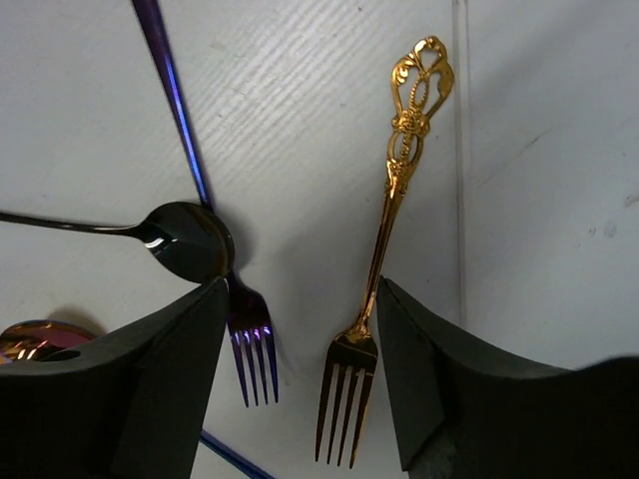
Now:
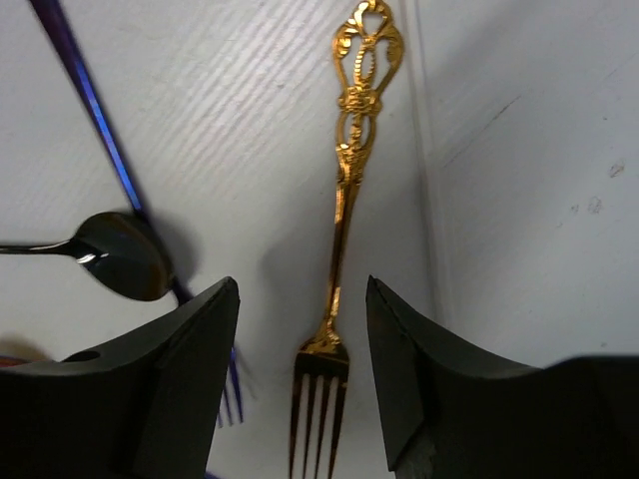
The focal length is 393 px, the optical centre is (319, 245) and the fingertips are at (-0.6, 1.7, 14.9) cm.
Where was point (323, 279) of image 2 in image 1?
[363, 277]
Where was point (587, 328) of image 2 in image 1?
[596, 342]
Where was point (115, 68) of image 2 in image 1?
[201, 77]
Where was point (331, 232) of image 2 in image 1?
[374, 235]
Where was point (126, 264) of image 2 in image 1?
[192, 250]
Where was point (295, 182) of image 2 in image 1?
[346, 188]
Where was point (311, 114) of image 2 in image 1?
[366, 130]
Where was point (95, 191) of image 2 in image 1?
[169, 182]
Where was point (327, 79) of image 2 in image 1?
[384, 102]
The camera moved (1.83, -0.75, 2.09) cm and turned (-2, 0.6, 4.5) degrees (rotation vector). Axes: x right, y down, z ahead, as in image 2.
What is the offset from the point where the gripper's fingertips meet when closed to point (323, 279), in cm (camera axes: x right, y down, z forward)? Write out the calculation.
Same point in image 1: (363, 277)
Lens distortion: small
Corrected for the turn = (363, 277) rotated by (2, -0.6, -4.5) degrees = (361, 260)
Disparity in x = 361 - 323 = 38 px
Pixels from centre = 361 - 319 = 42 px
Depth = (focal length * move right - pixels from centre * move ahead) / disparity = (393 * 1.83 - 42 * 2.09) / 38 = (719.19 - 87.78) / 38 = 631.41 / 38 = 16.6 cm
Right of the camera = (x - centre x) * depth / focal length = (323 - 319) * 16.6 / 393 = 0.2 cm
Down from the camera = (y - centre y) * depth / focal length = (279 - 245) * 16.6 / 393 = 1.4 cm
Offset = (right, down, depth) - fingertips = (0.2, 1.4, 16.6) - (-0.6, 1.7, 14.9) = (0.8, -0.3, 1.7) cm
Would closing now pinch that exact spot? maybe
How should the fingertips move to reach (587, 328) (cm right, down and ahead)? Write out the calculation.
Same point in image 1: (596, 342)
Lens distortion: small
Corrected for the turn = (596, 342) rotated by (2, -0.6, -4.5) degrees = (594, 305)
Disparity in y = 305 - 328 = -23 px
Pixels from centre = 305 - 245 = 60 px
Depth = (focal length * move down - pixels from centre * move ahead) / disparity = (393 * (-0.75) - 60 * 2.09) / (-23) = (-294.75 - 125.4) / (-23) = -420.15 / (-23) = 18.3 cm
Right of the camera ≈ 12.7 cm
Down from the camera ≈ 3.9 cm
Offset = (right, down, depth) - fingertips = (12.7, 3.9, 18.3) - (-0.6, 1.7, 14.9) = (13.3, 2.2, 3.4) cm
Would closing now pinch that exact spot? no
